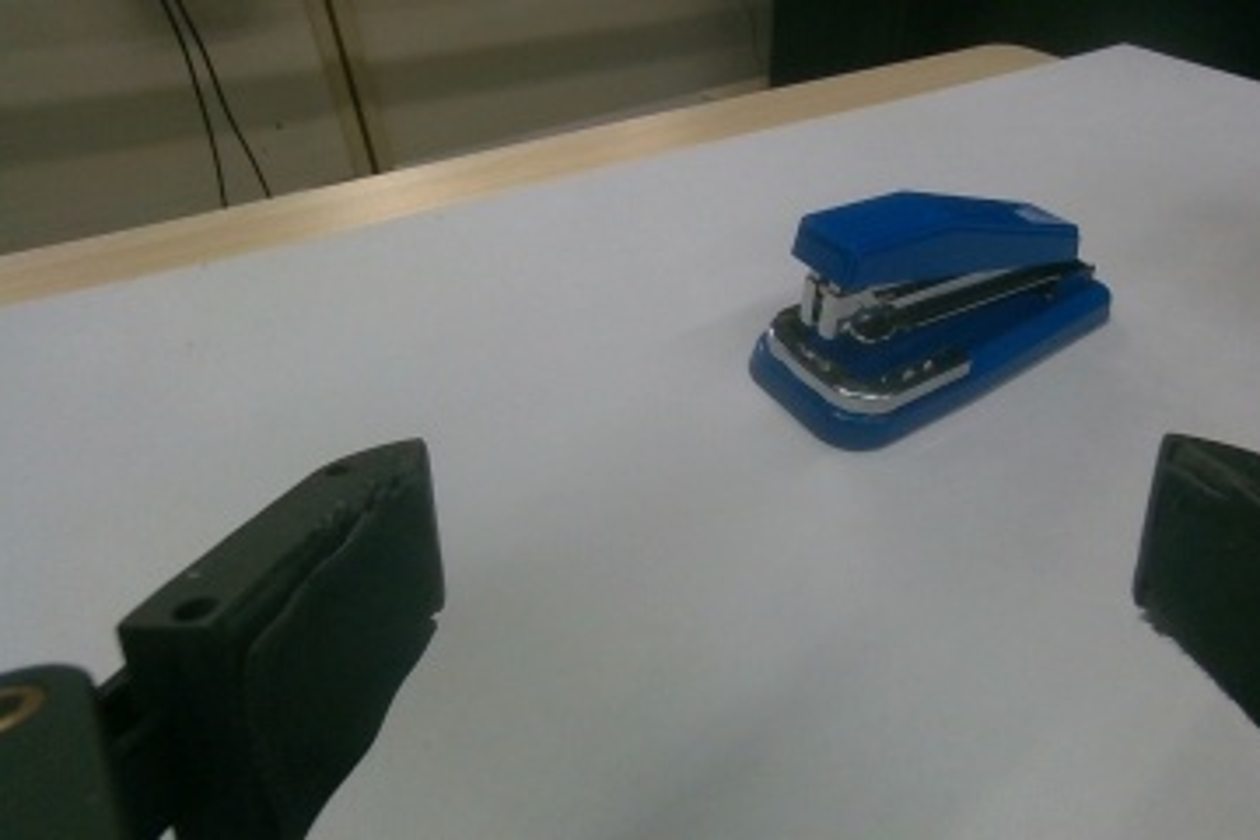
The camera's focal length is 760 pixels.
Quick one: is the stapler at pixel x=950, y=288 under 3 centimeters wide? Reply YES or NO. NO.
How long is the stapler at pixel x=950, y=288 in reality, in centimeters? The estimate for the length of the stapler at pixel x=950, y=288 is 11.6 centimeters.
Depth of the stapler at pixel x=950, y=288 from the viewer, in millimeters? Relative to the camera, the stapler at pixel x=950, y=288 sits at a depth of 241 millimeters.
